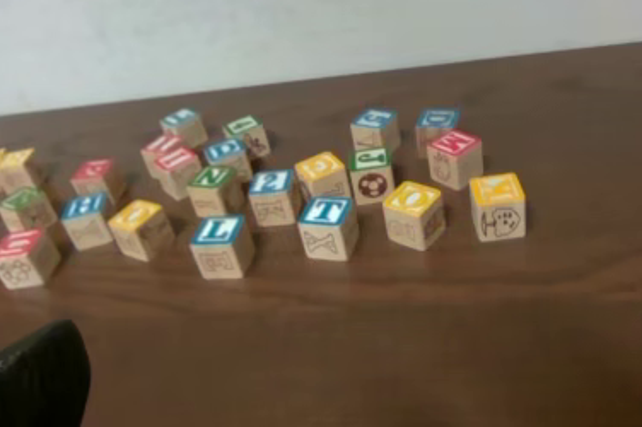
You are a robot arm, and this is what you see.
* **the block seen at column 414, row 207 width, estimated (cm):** 3.9
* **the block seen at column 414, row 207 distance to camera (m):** 0.353
